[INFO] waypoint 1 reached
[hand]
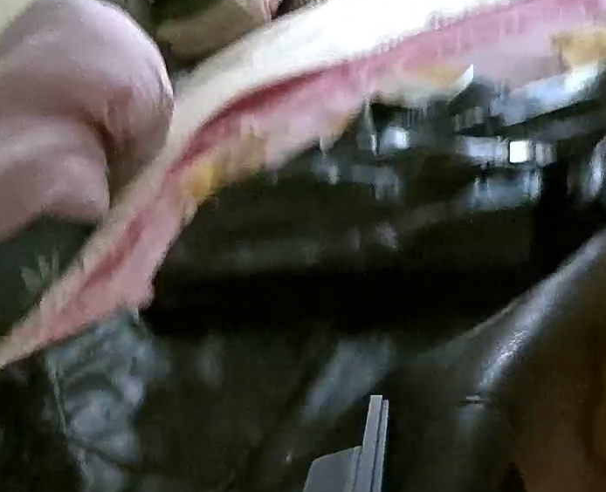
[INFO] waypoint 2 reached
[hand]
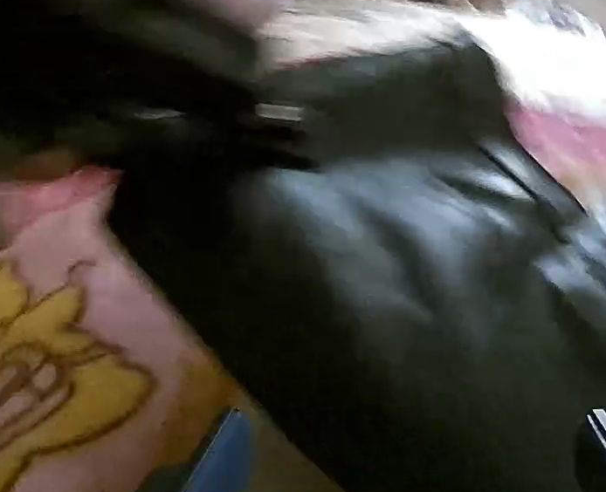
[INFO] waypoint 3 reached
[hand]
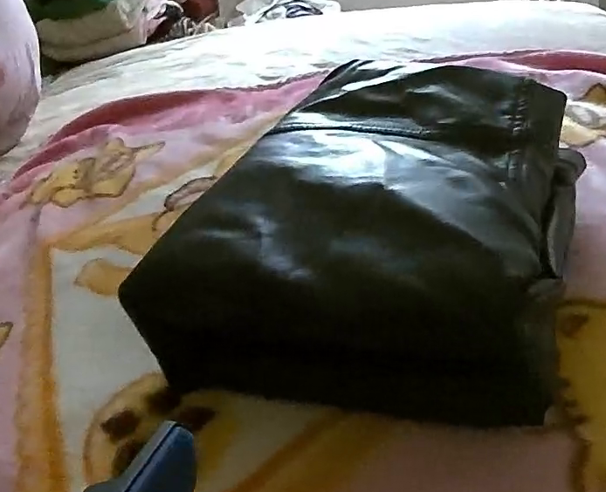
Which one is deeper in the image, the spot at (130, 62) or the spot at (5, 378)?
It would be the spot at (130, 62).
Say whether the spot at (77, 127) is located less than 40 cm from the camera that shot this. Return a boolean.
false
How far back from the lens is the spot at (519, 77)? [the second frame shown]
84.4 cm or so.
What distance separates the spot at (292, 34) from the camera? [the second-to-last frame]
The depth is 112.3 cm.
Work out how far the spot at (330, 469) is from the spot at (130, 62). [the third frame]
My estimate is 172.6 cm.
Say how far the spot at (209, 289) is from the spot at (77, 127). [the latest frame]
Just about 75.1 cm.
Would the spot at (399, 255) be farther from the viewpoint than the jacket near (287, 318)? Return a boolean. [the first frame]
false
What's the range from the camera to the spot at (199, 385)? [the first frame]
Somewhere near 36.5 cm.
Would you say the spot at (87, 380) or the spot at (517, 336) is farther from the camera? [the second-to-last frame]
The spot at (87, 380), I'd say.
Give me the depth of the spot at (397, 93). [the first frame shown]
66.8 cm or so.
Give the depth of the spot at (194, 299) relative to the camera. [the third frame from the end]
I'd estimate 45.5 cm.
